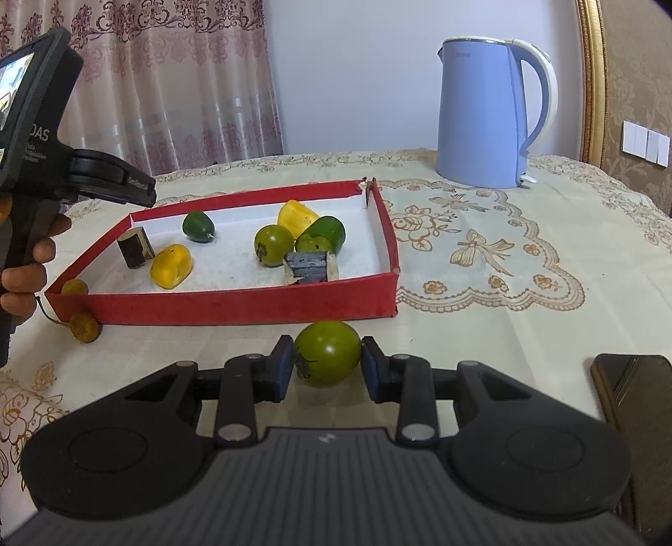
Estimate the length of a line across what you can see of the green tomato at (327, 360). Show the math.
True size ≈ 2.9 cm
Edges: (327, 321), (327, 386)
Size in pixels = 386 - 321 = 65 px
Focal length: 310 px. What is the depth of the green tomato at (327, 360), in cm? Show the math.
Distance from the camera = focal length × true size / size in pixels = 310 × 2.9 / 65 = 13.8 cm
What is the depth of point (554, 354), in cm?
15.2
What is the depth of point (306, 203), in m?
0.351
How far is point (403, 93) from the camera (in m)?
1.056
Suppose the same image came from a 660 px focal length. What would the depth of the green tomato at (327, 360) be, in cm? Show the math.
Distance from the camera = focal length × true size / size in pixels = 660 × 2.9 / 65 = 29.4 cm
